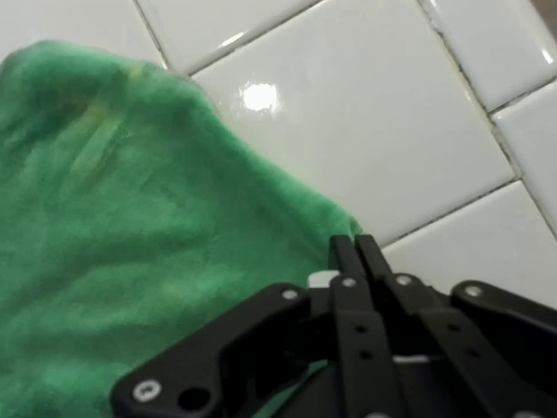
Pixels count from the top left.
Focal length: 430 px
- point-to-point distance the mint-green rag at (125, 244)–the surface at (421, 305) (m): 0.139
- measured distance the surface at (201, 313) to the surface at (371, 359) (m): 0.116
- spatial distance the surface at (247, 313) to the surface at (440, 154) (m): 0.119
